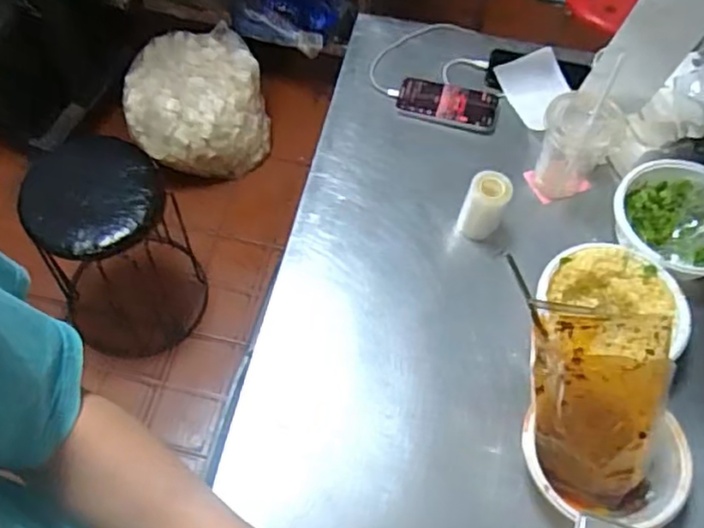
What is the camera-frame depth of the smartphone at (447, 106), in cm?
96.1
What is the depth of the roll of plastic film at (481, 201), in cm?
83.3
